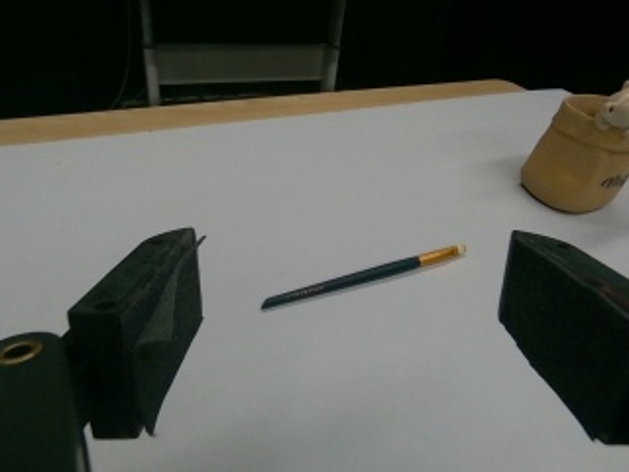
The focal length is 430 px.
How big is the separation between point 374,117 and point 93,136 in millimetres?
290

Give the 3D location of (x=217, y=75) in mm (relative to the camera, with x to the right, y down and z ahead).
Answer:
(-382, -628, 1665)

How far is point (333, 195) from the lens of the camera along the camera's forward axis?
0.34 metres

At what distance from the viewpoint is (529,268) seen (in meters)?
0.09

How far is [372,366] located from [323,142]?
0.815 ft

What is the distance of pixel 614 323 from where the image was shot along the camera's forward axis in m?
0.07

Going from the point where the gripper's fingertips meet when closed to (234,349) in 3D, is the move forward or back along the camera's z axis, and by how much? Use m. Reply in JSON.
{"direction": "forward", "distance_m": 0.104}

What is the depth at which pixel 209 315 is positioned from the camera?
0.766 ft

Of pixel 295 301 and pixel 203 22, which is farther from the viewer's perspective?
pixel 203 22

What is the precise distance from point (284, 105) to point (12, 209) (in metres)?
0.32

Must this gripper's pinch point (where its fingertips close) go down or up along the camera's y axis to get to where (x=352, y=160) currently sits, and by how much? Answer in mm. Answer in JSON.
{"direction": "up", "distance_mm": 77}

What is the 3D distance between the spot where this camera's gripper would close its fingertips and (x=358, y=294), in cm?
15.1

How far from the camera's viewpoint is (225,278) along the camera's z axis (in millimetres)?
257

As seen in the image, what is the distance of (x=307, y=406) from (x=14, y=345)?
15.5 centimetres

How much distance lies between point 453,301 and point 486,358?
0.138ft

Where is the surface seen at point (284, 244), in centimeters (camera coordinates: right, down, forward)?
(-2.1, 0.6, 28.7)

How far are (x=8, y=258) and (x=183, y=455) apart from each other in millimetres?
163

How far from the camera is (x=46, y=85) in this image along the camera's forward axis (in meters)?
1.45

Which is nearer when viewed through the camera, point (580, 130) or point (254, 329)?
point (254, 329)

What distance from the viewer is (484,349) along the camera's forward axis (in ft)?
0.79

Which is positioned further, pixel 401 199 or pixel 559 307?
pixel 401 199

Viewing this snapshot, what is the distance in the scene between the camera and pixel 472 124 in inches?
19.37

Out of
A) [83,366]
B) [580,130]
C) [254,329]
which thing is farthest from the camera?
[580,130]

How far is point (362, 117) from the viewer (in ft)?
1.56

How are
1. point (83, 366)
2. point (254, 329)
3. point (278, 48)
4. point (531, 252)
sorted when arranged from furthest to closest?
point (278, 48), point (254, 329), point (531, 252), point (83, 366)

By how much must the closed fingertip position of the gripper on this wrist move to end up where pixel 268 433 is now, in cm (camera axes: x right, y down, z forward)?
(-2.8, 7.9, 7.3)

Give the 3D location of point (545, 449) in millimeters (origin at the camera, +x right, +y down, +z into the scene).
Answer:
(107, 99, 198)
